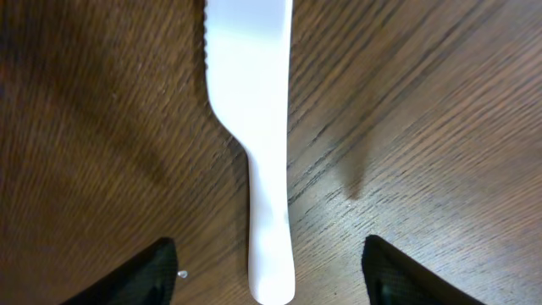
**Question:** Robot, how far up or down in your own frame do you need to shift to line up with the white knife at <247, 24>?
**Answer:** Just 71mm up.

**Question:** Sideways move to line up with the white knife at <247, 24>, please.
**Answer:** Maybe 5mm to the left.

